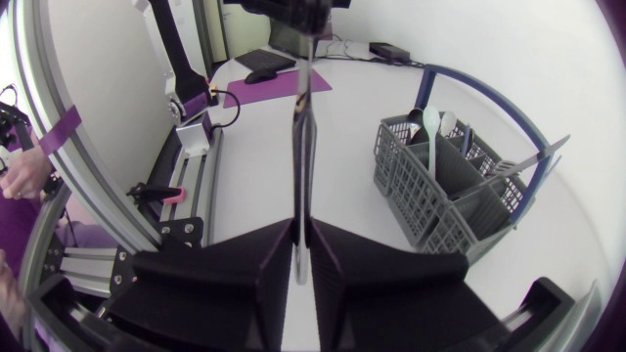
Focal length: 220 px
the surface at <134, 189> depth (from camera): 29.0 cm
distance from camera to the surface at <292, 48>: 102.6 cm
the surface at <196, 62> camera depth: 239.0 cm
proximity winner the surface at <191, 281> vs the surface at <294, 54>: the surface at <191, 281>
the surface at <129, 182> depth from viewpoint: 121.8 cm
range to the surface at <246, 118>: 57.6 cm
